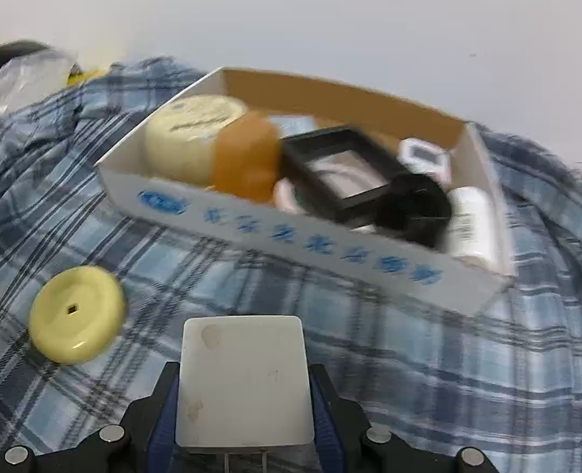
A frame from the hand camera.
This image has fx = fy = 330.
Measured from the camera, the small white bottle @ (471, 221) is 15.3 cm away.
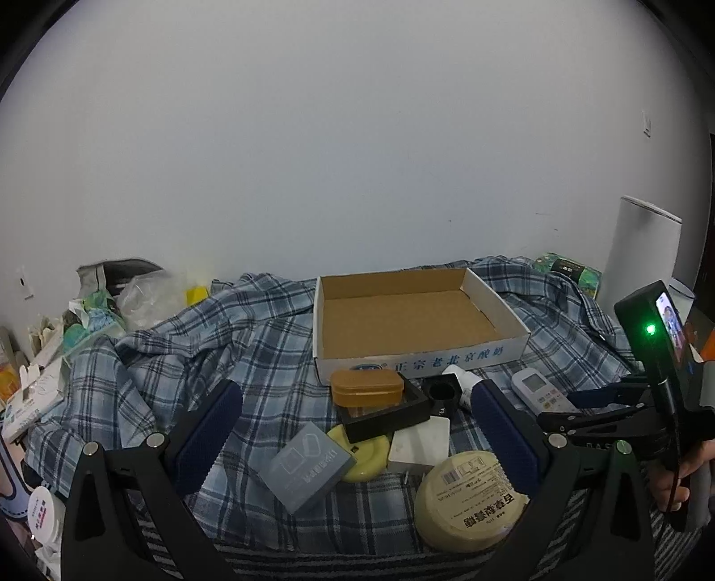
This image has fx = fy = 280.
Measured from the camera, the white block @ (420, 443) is 18.9 cm away.
